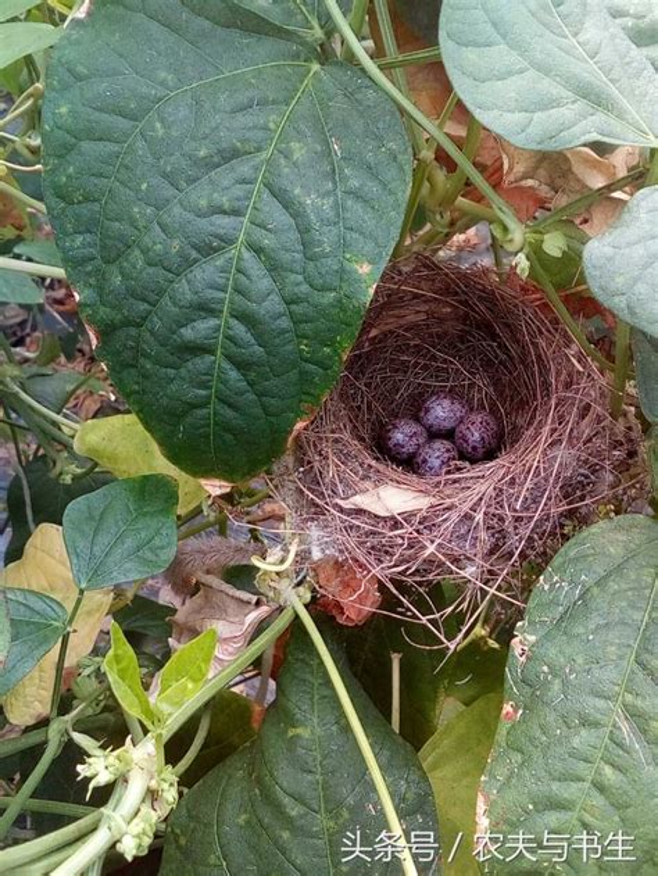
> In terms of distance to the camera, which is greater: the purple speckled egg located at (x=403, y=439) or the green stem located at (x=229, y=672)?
purple speckled egg
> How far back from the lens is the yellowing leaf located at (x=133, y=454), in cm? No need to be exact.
48
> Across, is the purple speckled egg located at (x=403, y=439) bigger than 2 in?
no
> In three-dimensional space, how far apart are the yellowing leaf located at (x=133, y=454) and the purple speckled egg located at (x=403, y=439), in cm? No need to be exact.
15
